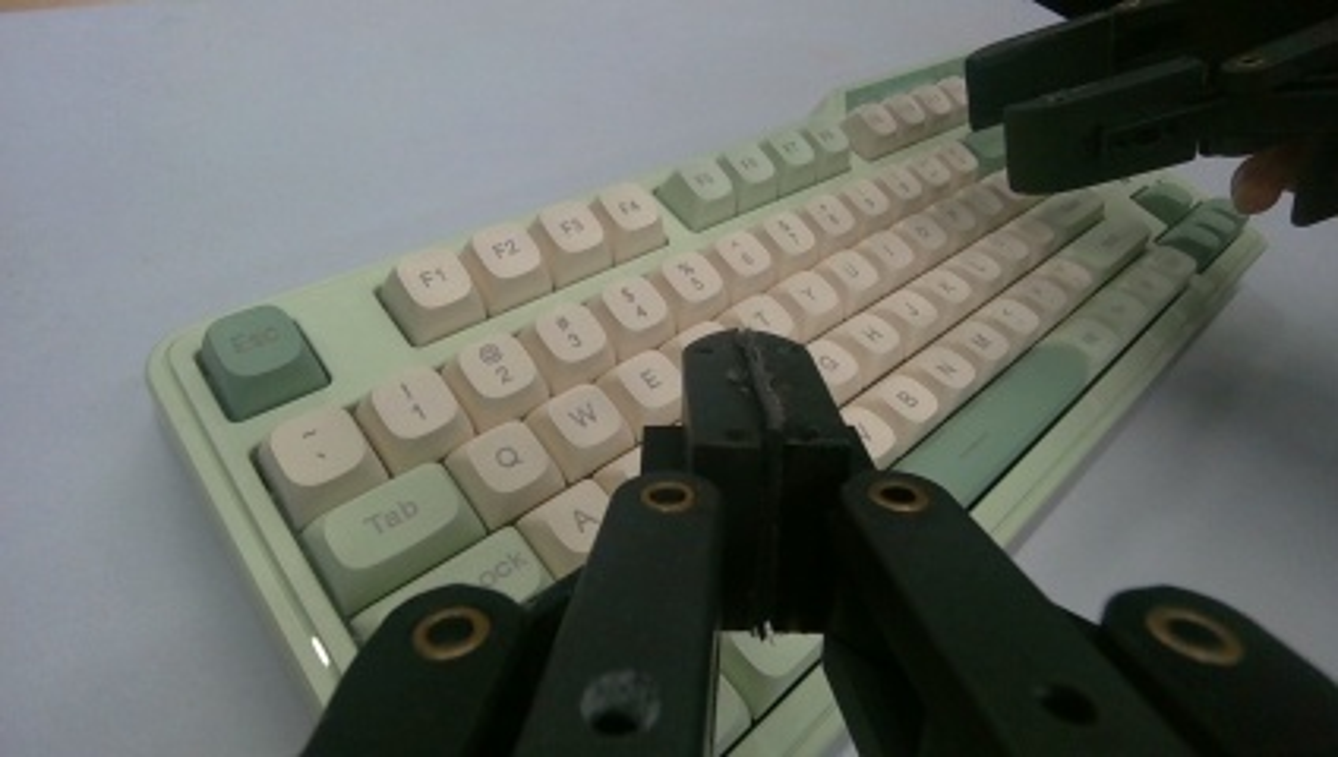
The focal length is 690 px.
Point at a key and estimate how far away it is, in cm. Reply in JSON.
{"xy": [503, 471], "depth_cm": 13.3}
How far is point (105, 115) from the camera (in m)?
0.223
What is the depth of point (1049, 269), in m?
0.221
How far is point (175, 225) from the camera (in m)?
0.198
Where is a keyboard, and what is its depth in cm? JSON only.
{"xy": [411, 405], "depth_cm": 13.4}
